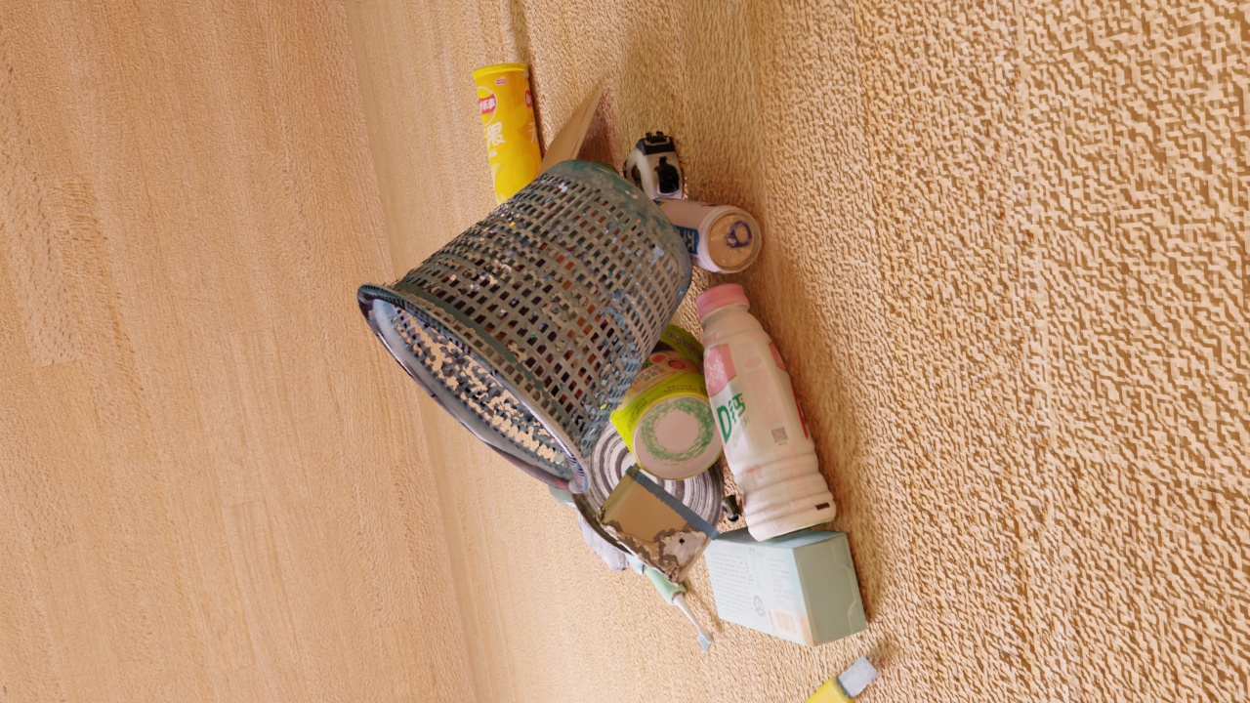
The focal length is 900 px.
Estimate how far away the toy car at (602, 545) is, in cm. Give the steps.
Edges: (576, 518), (628, 566)
True span ≈ 9.4 cm
Span in the image = sqrt((628 - 576)^2 + (566 - 518)^2) = 71 px
Distance = focal length * true span / span in the image = 900 * 9.4 / 71 = 119.2 cm
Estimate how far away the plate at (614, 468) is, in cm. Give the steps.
Edges: (589, 466), (722, 515)
True span ≈ 14.3 cm
Span in the image = sqrt((722 - 589)^2 + (515 - 466)^2) = 142 px
Distance = focal length * true span / span in the image = 900 * 14.3 / 142 = 90.6 cm
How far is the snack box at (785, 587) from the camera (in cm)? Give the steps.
Edges: (711, 585), (858, 585)
True span ≈ 12.1 cm
Span in the image = 858 - 711 = 147 px
Distance = focal length * true span / span in the image = 900 * 12.1 / 147 = 74.1 cm
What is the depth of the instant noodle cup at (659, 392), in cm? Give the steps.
Edges: (668, 324), (667, 480)
True span ≈ 13.4 cm
Span in the image = sqrt((668 - 667)^2 + (480 - 324)^2) = 156 px
Distance = focal length * true span / span in the image = 900 * 13.4 / 156 = 77.3 cm
